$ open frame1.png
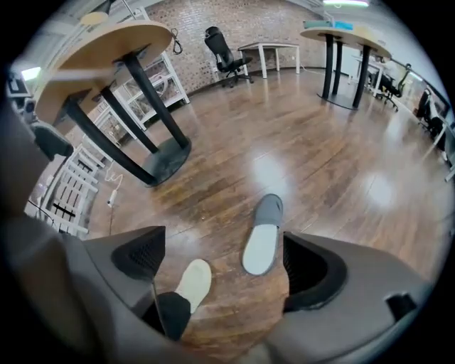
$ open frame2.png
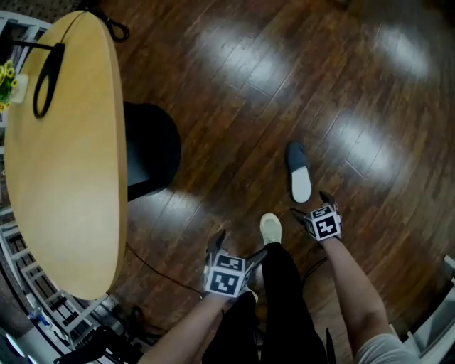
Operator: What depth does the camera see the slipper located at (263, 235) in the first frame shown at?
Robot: About 37.7 cm from the camera.
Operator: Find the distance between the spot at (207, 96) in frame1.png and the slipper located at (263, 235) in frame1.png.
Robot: I'd say 227.0 cm.
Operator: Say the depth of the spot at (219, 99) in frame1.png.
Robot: The camera is 139.5 cm from the spot at (219, 99) in frame1.png.
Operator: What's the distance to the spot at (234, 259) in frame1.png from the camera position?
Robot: Estimated at 38.7 cm.
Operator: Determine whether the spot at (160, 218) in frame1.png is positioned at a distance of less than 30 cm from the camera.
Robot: no
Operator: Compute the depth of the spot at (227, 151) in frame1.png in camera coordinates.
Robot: Close to 71.8 cm.
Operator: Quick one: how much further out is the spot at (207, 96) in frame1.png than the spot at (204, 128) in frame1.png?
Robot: My estimate is 70.7 cm.
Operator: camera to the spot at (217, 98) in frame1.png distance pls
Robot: 143.5 cm.
